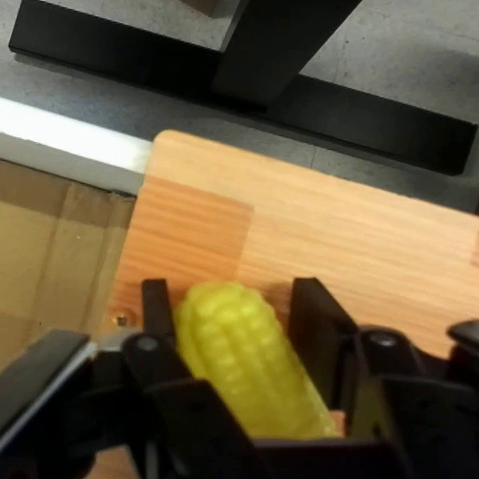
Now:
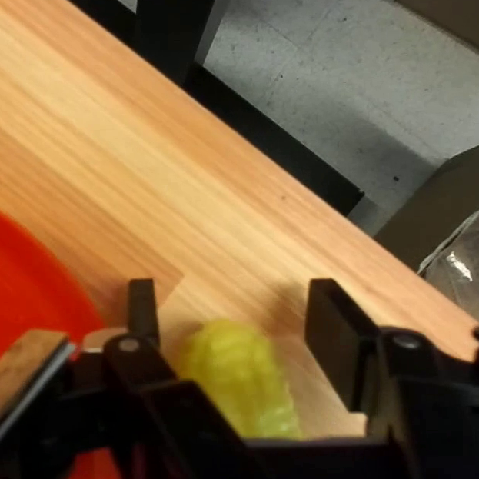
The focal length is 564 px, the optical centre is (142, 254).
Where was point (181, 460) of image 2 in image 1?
on the gripper
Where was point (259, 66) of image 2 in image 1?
hidden
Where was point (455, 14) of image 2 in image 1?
out of view
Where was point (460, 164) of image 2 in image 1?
out of view
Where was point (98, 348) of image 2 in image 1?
on the gripper
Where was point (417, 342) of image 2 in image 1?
on the gripper
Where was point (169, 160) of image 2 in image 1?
out of view
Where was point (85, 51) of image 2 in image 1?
out of view
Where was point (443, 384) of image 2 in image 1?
on the gripper
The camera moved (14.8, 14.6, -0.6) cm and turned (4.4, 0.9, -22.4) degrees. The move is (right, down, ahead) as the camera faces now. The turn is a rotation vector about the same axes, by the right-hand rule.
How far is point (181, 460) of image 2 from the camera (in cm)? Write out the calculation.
In image 1: it moves with the camera, so can't triangulate
Depth ≈ 8.1 cm
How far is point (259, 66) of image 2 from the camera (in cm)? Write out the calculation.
In image 1: hidden, so can't triangulate
Depth ≈ 79.2 cm
